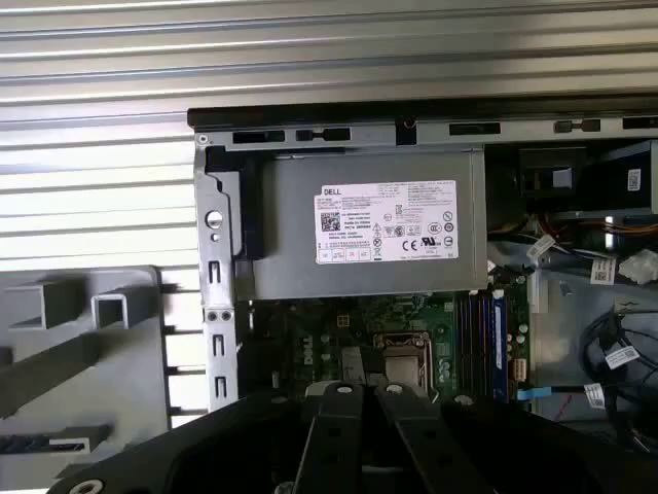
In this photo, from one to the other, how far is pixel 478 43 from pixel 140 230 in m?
0.354

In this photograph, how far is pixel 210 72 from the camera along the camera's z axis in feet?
1.203

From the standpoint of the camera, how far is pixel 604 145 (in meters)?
0.257

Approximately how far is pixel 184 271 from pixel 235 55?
20.3cm

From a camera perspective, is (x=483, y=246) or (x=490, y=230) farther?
(x=490, y=230)

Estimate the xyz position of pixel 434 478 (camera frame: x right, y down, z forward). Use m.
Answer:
(0.019, 0.042, 0.075)

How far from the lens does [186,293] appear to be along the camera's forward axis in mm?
380

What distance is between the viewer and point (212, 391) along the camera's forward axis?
21.0 centimetres

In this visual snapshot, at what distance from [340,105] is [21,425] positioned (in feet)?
1.367

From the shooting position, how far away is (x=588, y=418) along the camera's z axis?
391 mm

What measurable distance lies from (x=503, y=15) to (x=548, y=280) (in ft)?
0.802

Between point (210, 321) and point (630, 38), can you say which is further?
point (630, 38)

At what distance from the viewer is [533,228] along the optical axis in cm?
36.4

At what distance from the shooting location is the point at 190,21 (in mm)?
364

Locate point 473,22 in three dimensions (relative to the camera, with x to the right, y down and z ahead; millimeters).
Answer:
(130, -207, 363)

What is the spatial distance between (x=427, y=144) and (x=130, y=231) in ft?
0.954

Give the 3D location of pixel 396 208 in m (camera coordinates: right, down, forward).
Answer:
(0.036, -0.023, 0.222)

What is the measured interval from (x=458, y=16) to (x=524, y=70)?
0.078 metres

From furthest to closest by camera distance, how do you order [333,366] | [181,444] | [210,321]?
1. [333,366]
2. [210,321]
3. [181,444]

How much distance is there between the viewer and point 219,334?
20.9 centimetres

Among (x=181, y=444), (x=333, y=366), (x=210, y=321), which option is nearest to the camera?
(x=181, y=444)

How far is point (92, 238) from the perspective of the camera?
37.7 cm

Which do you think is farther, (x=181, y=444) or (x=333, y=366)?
(x=333, y=366)
